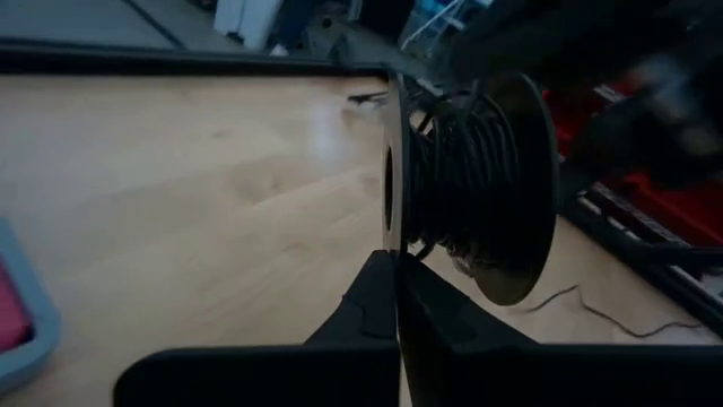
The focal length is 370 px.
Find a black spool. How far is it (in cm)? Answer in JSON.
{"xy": [493, 227], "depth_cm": 11.2}
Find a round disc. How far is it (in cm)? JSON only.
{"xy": [505, 283], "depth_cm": 11.5}
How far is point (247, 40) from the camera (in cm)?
256.3
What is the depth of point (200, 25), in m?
2.482
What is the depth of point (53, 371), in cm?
14.3
